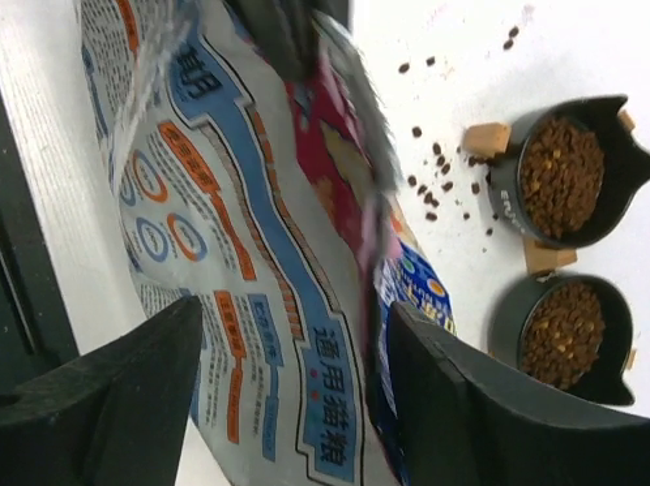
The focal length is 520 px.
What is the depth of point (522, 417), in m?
0.064
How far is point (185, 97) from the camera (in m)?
0.168
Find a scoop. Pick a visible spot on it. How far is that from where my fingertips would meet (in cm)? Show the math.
Where the fingertips would meet: pixel (293, 310), depth: about 14.9 cm
Scoop: pixel (633, 166), depth: about 44.1 cm
Ahead = object depth - fingertip depth = 44.1 - 14.9 = 29.2 cm
Right of the fingertips: about 28.9 cm
Down from the fingertips: about -8.8 cm
Total distance = sqrt(ahead^2 + right^2 + down^2) = sqrt(29.2^2 + 28.9^2 + (-8.8)^2) = 42.0 cm
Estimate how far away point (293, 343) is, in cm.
19.1
